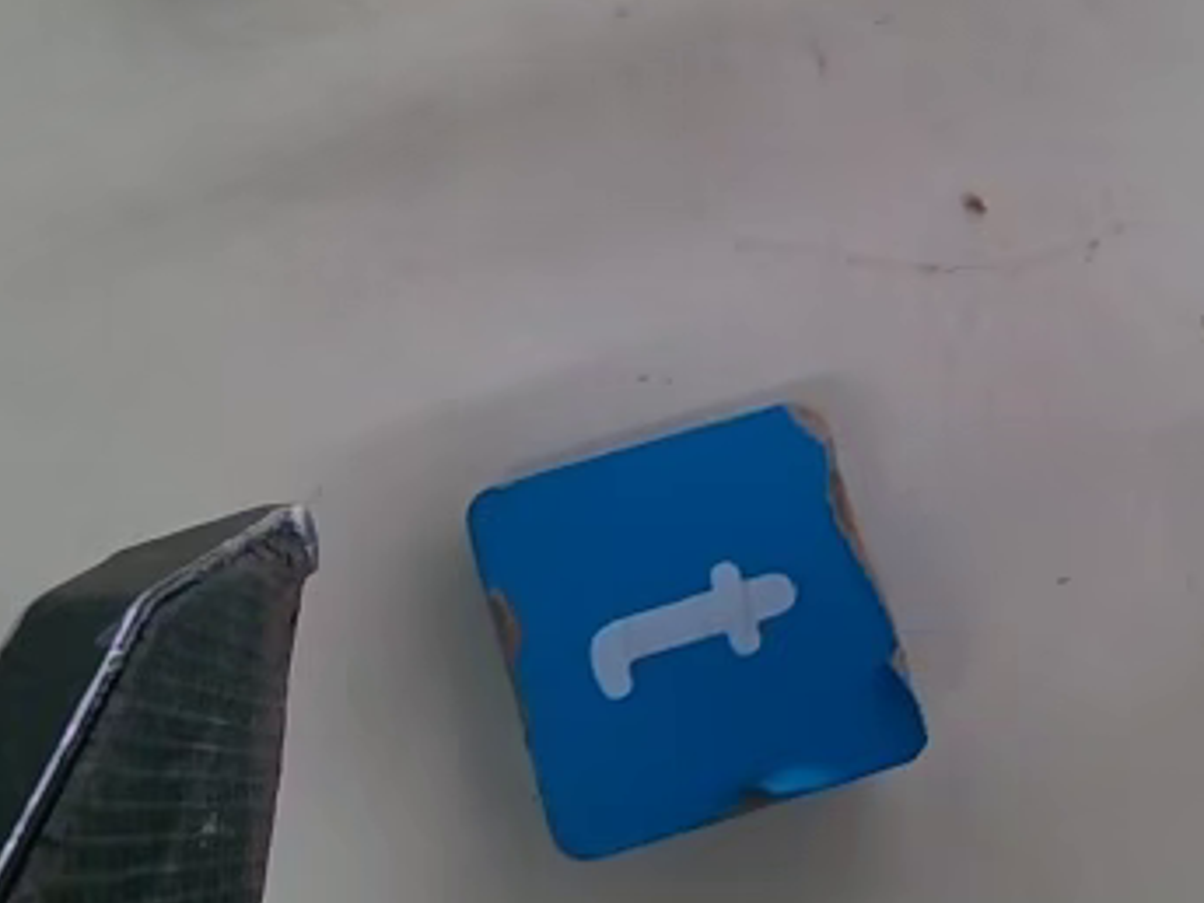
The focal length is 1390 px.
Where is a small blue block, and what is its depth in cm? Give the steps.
Pixel: (701, 649)
Opposite edges: (638, 447), (745, 802)
Size in the image = sqrt((745 - 638)^2 + (802 - 447)^2) = 371 px
True size ≈ 2.9 cm
Distance = focal length * true size / size in the image = 1390 * 2.9 / 371 = 10.9 cm
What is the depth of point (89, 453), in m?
0.120
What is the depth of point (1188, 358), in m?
0.124
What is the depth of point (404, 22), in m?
0.130
